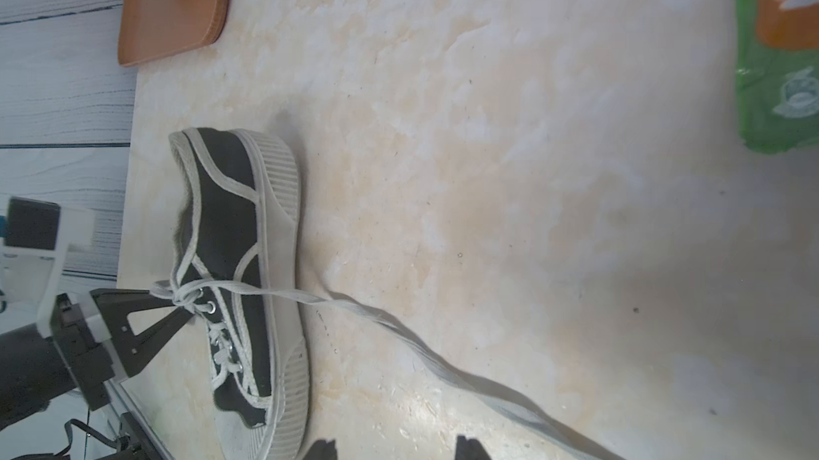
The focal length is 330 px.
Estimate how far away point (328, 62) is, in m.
0.26
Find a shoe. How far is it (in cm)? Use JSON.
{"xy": [235, 238], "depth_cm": 22.8}
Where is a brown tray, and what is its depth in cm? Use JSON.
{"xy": [172, 21], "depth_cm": 42.7}
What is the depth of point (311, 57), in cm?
26.9
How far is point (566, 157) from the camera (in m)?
0.15
